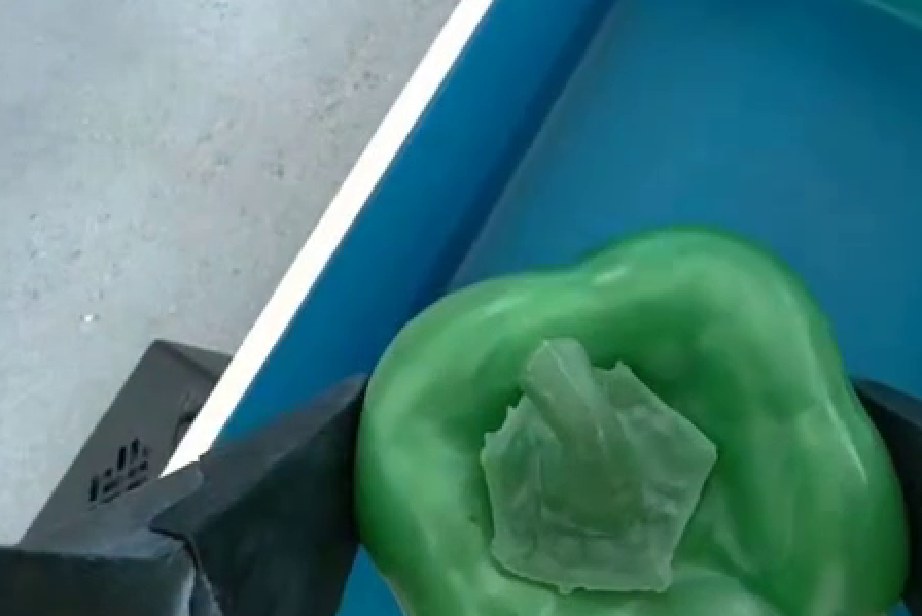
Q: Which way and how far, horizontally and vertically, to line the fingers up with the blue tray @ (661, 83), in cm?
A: 2.7 to the right, then 4.6 up
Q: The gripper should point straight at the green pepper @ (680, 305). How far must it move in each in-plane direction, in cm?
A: 0.7 to the right, then 2.4 up
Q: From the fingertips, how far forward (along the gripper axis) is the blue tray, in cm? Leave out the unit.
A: 13.6
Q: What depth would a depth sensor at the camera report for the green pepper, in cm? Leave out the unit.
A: 8.7
